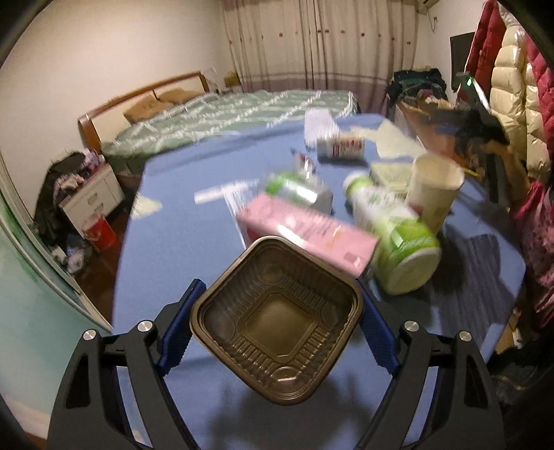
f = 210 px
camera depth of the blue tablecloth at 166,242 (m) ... 0.25
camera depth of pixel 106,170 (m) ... 1.34
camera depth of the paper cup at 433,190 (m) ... 0.15
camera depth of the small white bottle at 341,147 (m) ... 0.34
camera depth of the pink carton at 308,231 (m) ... 0.17
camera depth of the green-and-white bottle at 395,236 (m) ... 0.15
